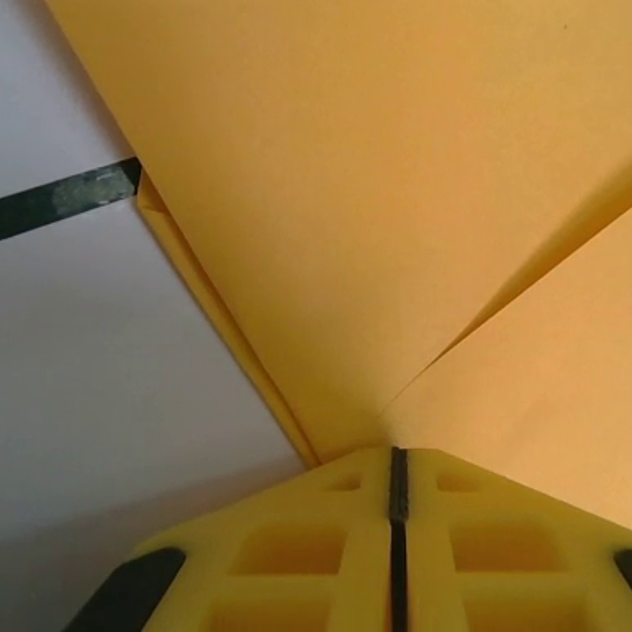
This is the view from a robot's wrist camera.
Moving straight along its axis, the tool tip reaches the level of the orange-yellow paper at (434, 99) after 1.0 in.
